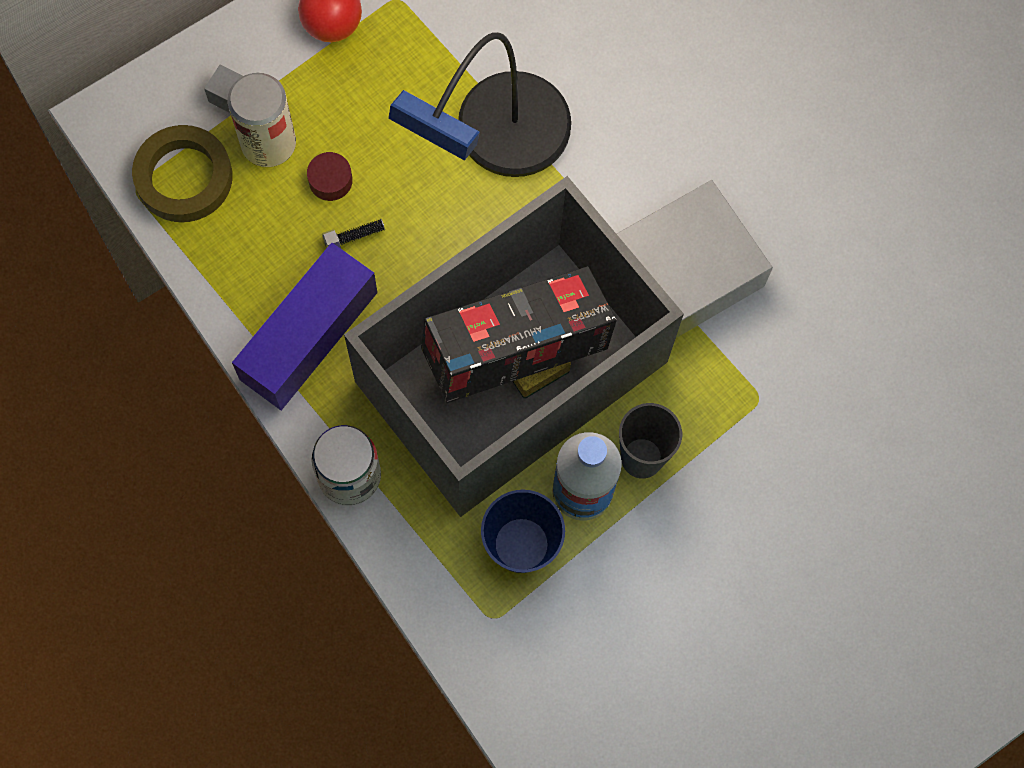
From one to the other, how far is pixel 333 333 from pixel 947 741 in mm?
813

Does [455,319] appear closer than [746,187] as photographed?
Yes

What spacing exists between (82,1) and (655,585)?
0.972m

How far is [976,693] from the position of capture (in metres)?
1.916

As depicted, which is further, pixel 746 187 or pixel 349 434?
pixel 746 187

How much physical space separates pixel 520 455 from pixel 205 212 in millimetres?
486

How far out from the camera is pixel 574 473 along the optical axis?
1.832 meters

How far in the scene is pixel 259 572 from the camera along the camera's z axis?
2.799 m

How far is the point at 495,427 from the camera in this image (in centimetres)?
199.0

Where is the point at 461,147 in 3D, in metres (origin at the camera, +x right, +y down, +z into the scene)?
(-0.050, -0.236, 1.742)

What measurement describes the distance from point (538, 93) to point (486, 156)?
10.3cm

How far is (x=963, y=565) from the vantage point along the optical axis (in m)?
1.957

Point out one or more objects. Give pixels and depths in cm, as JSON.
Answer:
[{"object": "bottle", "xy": [586, 476], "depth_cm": 182.7}, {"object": "box", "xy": [517, 334], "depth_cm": 186.1}]

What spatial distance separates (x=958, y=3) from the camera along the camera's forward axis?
2.164m

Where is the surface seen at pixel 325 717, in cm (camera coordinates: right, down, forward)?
(-29.1, 52.1, 273.4)

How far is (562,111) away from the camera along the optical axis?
209.1 centimetres

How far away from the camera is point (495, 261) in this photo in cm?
194.6

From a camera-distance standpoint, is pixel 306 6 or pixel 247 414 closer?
pixel 306 6
